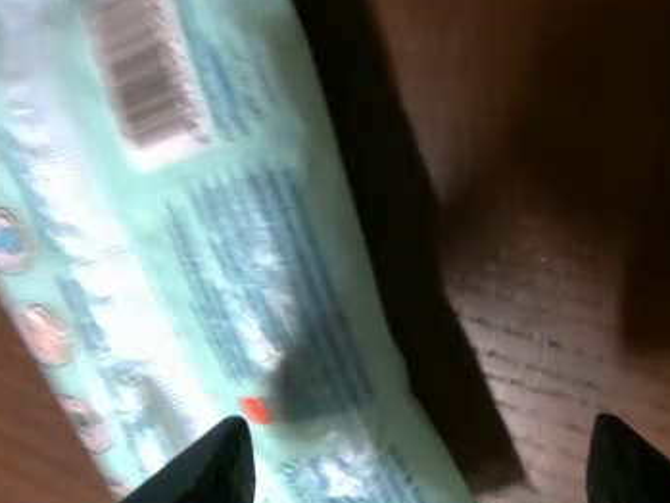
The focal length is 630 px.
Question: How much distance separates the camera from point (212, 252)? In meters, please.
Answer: 0.105m

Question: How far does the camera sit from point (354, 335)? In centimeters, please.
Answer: 10.6cm

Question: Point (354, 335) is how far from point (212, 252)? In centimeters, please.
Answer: 2.7cm

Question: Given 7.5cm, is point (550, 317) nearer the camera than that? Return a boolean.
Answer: false

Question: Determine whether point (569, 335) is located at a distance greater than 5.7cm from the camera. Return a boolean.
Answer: true

